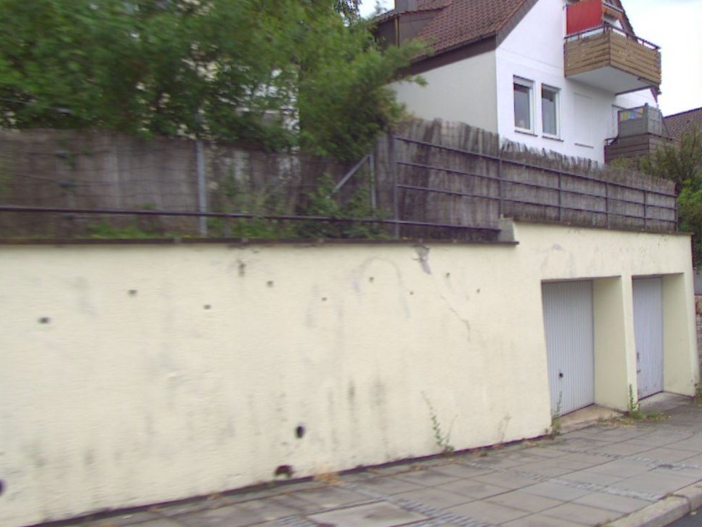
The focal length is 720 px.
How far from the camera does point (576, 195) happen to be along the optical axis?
1053 cm

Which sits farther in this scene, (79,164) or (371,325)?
(371,325)

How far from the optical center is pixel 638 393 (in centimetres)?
1124

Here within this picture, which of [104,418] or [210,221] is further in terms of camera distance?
[210,221]

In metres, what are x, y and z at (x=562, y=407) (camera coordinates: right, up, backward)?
(2.72, -1.77, -9.16)

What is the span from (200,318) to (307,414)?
1286mm

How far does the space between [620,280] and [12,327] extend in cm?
920

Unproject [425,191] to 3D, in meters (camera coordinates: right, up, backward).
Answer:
(0.82, 0.75, -7.92)

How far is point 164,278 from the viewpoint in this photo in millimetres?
5287

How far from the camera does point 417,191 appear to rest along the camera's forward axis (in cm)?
789

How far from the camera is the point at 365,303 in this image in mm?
6682

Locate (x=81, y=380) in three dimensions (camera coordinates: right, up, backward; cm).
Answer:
(-179, -75, -480)

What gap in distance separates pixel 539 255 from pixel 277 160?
3.98 meters

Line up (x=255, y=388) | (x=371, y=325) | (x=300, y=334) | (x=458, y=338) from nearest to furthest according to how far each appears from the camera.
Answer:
(x=255, y=388) → (x=300, y=334) → (x=371, y=325) → (x=458, y=338)

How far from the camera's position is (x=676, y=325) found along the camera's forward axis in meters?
14.2

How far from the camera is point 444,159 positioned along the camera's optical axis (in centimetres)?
807

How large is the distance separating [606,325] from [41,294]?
8987 mm

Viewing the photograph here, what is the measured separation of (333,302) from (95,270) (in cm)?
216

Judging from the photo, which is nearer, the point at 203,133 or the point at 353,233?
the point at 203,133

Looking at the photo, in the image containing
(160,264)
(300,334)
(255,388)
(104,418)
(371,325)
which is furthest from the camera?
(371,325)

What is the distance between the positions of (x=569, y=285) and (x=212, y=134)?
252 inches

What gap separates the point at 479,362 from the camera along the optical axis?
7.96 m

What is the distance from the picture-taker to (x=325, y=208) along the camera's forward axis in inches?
273
